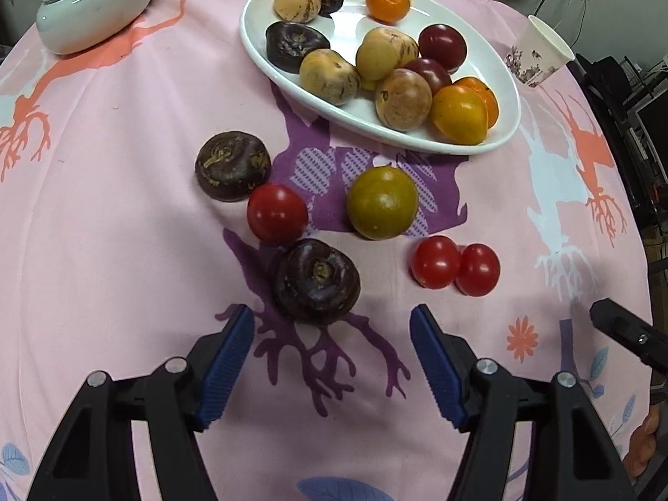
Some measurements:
Prompt: i wonder if the dark purple fruit at (314, 283) is wider than 8.1 cm
Yes or no?
Response: no

Prompt: The white plate at (349, 25) is how far from the camera (cm)? Round it. Tell me briefly.
Response: About 23 cm.

